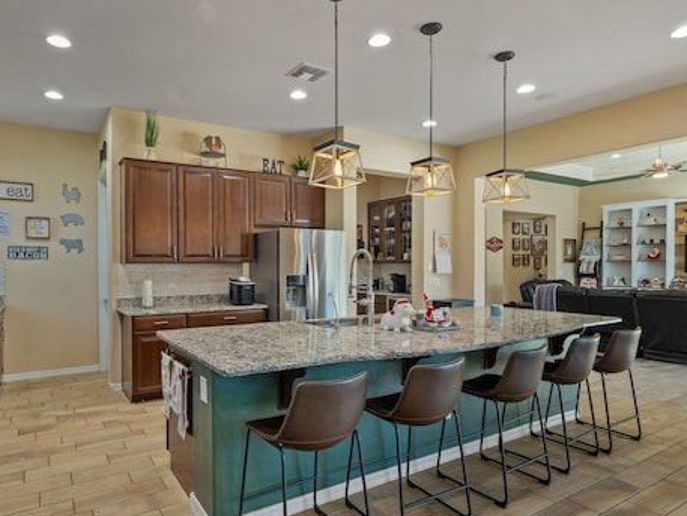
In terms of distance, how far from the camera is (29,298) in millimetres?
4841

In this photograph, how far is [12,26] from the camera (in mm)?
2879

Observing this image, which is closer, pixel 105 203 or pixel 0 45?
pixel 0 45

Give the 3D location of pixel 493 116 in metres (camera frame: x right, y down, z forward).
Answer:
(1.65, -1.57, 5.35)

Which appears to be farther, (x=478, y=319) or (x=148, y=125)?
(x=148, y=125)

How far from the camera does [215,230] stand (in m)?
4.93

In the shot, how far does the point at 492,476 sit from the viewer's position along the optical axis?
2.94 meters

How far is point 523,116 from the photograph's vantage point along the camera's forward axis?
17.6 ft

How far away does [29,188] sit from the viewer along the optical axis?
484 centimetres

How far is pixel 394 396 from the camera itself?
8.34 feet

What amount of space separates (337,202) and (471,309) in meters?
2.13

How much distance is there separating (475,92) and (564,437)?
310 cm

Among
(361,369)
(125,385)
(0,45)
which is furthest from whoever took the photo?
(125,385)

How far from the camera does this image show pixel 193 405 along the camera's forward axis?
236 cm

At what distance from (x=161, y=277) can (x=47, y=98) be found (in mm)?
2071

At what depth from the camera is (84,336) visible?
5190mm

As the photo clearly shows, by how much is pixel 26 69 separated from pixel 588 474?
5.07m

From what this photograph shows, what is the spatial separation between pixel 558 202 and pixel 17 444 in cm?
1015

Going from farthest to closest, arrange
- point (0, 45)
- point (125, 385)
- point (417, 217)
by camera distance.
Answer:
point (417, 217)
point (125, 385)
point (0, 45)

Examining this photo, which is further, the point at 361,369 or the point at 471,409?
the point at 471,409

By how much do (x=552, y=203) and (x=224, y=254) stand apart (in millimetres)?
7600

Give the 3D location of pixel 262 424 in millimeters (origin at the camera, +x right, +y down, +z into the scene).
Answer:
(-386, 785, 2084)

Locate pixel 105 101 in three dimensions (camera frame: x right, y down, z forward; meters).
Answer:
(-2.33, -1.53, 4.28)
